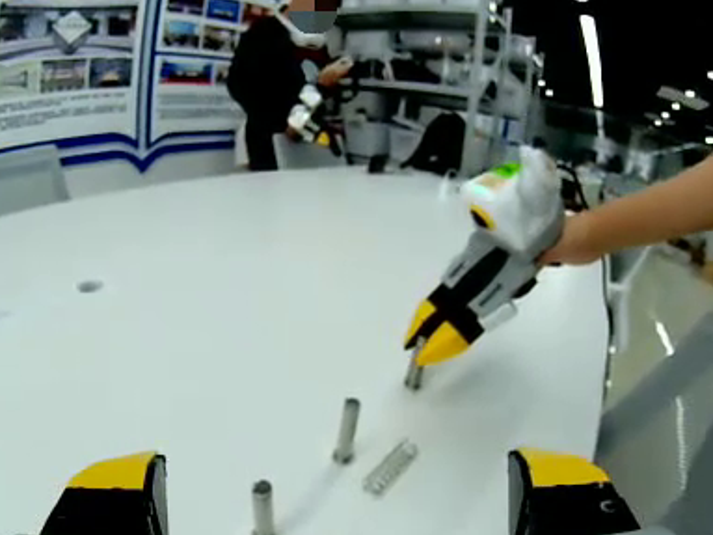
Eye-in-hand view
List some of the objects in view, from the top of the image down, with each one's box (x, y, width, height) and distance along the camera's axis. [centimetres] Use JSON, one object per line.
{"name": "white storage box", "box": [343, 30, 52, 30], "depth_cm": 295.0}
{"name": "white storage box", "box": [508, 34, 28, 26], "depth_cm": 269.1}
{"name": "black backpack", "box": [402, 114, 63, 61], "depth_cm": 224.6}
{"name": "white storage box", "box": [387, 125, 36, 39], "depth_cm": 264.0}
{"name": "gray mesh chair", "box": [272, 134, 76, 36], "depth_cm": 158.2}
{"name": "metal spring", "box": [363, 438, 56, 58], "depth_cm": 28.7}

